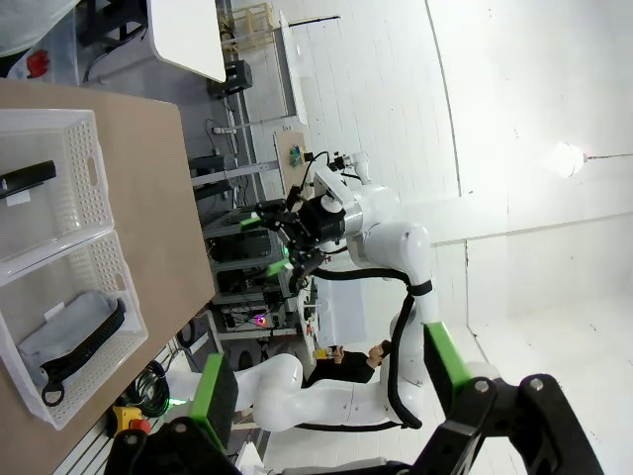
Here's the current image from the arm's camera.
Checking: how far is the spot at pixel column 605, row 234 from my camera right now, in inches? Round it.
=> 151
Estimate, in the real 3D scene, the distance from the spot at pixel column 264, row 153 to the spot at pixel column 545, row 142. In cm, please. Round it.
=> 359
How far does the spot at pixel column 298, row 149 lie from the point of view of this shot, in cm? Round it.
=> 276
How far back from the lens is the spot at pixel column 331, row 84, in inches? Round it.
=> 157
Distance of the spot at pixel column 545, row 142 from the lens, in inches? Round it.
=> 146
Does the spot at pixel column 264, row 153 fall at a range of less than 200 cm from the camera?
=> nope
